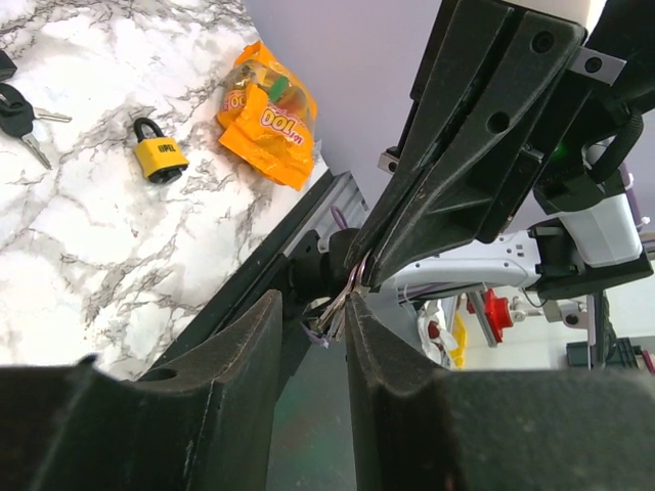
Q: Is the marble left or right of the robot hand?
A: left
Q: What about the small yellow padlock, within 30 inches of the jaw tips?
A: yes
Q: Operator check: the orange snack packet left or right of TCP?
A: left
Q: The marble: still ahead of the fingertips after they advance 10 inches in the direction they face?
A: no
Q: Along the direction of approach, how far does the orange snack packet lie ahead of the tips?
A: 15.7 inches
